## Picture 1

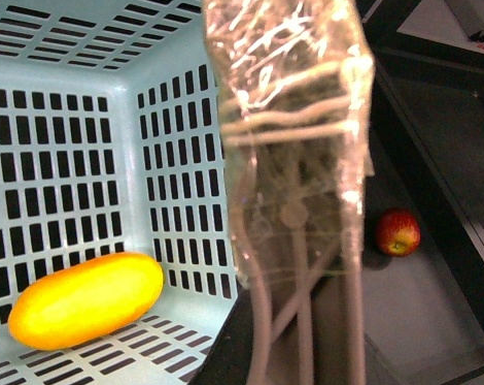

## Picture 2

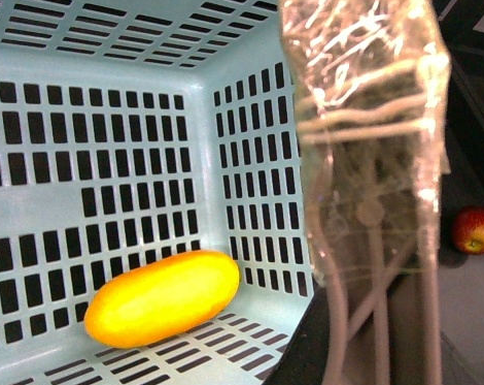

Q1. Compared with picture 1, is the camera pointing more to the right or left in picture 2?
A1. Left.

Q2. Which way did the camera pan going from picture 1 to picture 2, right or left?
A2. Left.

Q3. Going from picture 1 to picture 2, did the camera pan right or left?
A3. Left.

